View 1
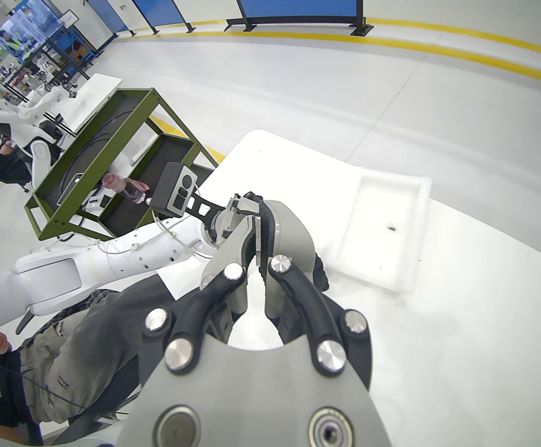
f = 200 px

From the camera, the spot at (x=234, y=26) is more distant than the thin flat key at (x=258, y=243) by 259 cm.
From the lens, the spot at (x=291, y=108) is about 162 cm away.
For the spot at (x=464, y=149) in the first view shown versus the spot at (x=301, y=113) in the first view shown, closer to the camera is the spot at (x=464, y=149) in the first view shown.
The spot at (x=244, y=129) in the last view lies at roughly 170 cm from the camera.
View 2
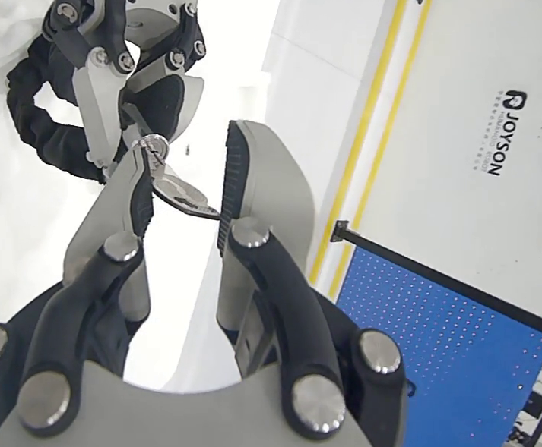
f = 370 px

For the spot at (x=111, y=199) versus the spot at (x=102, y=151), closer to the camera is the spot at (x=111, y=199).
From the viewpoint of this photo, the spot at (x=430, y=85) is 222 cm away.
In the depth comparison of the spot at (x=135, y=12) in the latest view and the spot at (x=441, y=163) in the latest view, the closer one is the spot at (x=135, y=12) in the latest view.
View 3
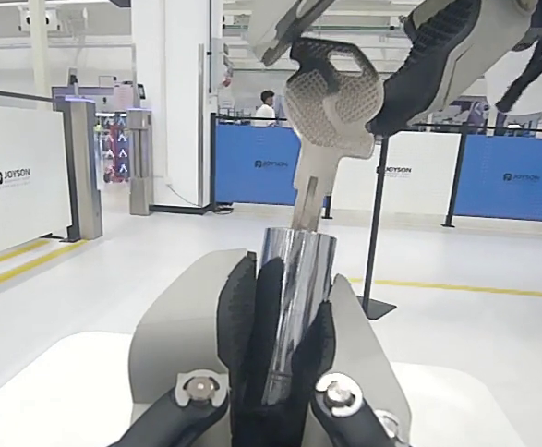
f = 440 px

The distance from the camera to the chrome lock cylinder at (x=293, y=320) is 11 cm.
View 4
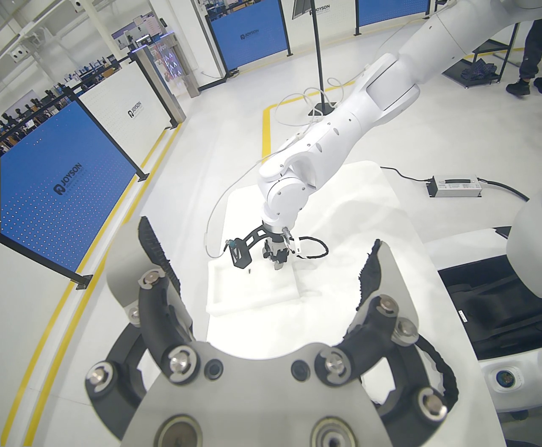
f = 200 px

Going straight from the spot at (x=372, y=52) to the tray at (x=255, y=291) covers 426 cm.
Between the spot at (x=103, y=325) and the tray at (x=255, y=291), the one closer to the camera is the tray at (x=255, y=291).
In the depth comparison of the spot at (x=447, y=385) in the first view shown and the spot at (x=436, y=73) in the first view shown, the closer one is the spot at (x=447, y=385) in the first view shown.
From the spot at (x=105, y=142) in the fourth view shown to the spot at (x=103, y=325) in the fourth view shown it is 195 cm.
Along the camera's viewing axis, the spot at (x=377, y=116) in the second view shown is 227 cm out.
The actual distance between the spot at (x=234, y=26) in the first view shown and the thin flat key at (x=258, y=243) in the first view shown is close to 377 cm.
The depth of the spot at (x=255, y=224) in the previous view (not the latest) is 480 cm.
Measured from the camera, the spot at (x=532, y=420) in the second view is 197 cm away.
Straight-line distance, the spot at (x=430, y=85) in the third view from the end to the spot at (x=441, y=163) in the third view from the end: 47 cm.
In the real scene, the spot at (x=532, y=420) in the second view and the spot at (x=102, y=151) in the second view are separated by 240 cm, point to point.
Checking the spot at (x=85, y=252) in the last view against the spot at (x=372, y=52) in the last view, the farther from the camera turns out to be the spot at (x=372, y=52) in the last view.
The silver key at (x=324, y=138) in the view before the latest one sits 12 cm from the camera.
